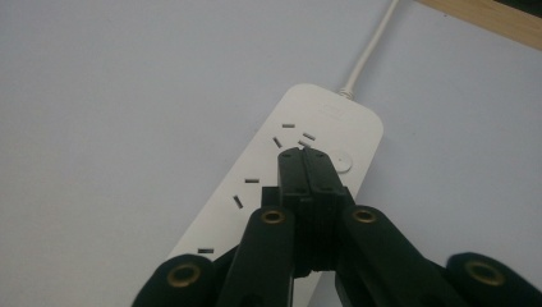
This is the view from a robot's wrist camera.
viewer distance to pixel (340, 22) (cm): 26.9
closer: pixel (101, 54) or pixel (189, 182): pixel (189, 182)
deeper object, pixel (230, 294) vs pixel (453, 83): pixel (453, 83)
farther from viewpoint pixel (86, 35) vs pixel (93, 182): pixel (86, 35)
